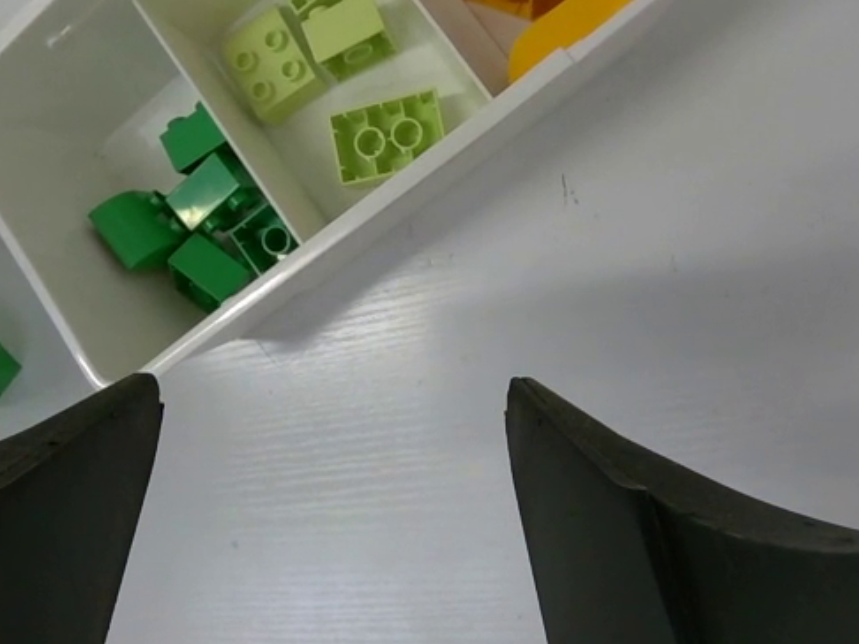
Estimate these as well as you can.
<question>If someone looks at a mirrored copy of this photo, which side, right or left, should they search for the dark green lego seen at (209, 276)?</question>
<answer>right</answer>
<question>Suppose the white divided tray seen at (52, 122) gets nudged to the left in the picture; would it end up more centred?</question>
<answer>no</answer>
<question>Is 'go right' good advice for getting the gripper to the dark green lego seen at (209, 276), judging by the camera view?</question>
<answer>no</answer>
